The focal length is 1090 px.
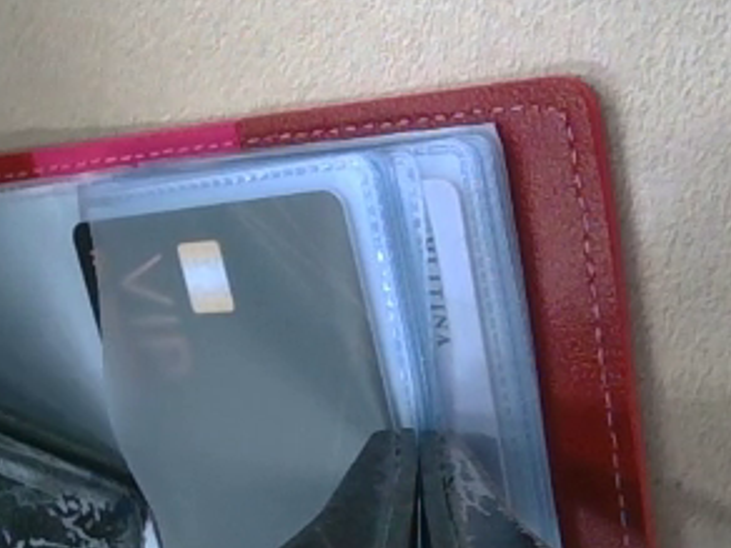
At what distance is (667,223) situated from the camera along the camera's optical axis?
13.7 cm

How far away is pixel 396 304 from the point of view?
148 millimetres

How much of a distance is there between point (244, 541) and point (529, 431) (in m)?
0.052

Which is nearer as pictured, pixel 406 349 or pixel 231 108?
pixel 406 349

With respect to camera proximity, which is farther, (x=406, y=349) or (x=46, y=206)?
(x=46, y=206)

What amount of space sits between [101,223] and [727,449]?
9.8 centimetres

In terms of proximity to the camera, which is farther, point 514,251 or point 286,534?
point 286,534

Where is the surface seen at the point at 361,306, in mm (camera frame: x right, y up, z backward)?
(0, -4, -150)

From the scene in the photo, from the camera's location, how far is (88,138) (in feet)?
0.620

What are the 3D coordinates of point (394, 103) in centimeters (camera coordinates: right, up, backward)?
(0.4, 2.4, -15.3)

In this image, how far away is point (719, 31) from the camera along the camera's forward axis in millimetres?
127

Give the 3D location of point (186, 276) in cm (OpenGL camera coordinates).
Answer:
(-2.6, 0.0, -16.4)

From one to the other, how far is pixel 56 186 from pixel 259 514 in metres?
0.063

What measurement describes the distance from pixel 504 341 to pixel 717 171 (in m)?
0.036

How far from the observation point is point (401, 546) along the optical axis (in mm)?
98

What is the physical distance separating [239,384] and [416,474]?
1.89 inches

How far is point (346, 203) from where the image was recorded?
14.8 centimetres

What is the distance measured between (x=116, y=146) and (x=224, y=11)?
1.27 inches

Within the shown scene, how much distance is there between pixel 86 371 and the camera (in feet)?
0.613

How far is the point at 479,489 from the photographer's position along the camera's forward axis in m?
0.114

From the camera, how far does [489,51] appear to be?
14.4 cm
